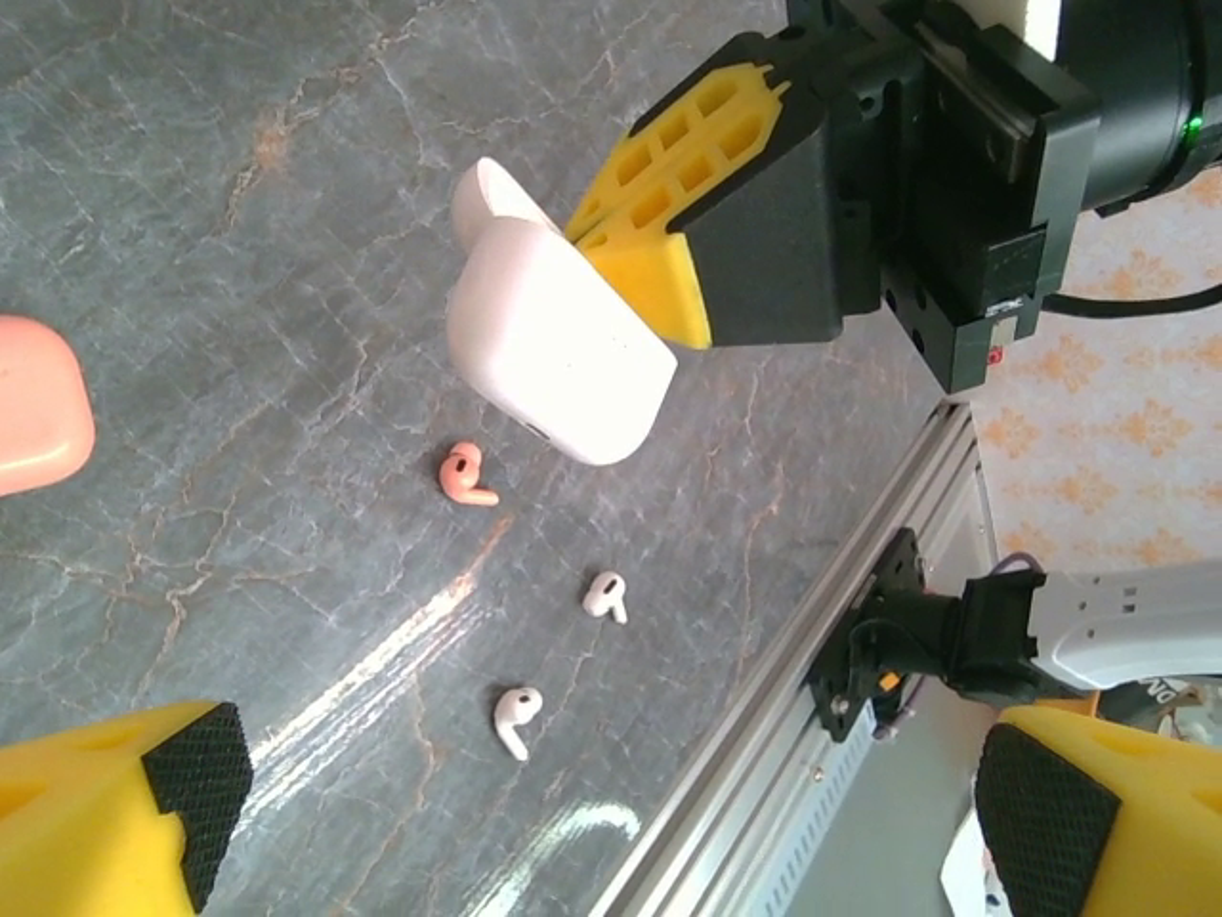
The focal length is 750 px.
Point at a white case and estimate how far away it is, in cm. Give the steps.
Position in the image: (556, 344)
Edges: (468, 385), (595, 269)
Span in the image = √((595 − 468)² + (385 − 269)²) = 172 px
Real span ≈ 3.3 cm
Distance from the camera = focal length × real span ÷ span in the image = 750 × 3.3 ÷ 172 = 14.4 cm
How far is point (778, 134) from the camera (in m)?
0.153
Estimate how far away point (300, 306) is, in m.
0.261
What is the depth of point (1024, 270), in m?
0.149
